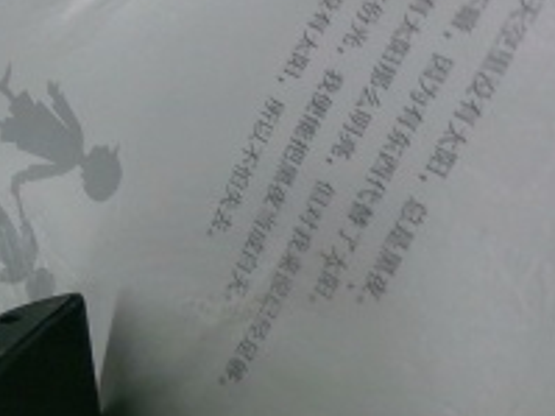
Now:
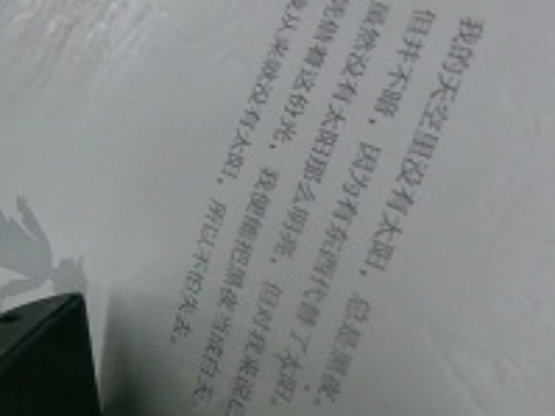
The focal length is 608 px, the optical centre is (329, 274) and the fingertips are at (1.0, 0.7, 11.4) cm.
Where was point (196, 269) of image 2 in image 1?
[244, 164]
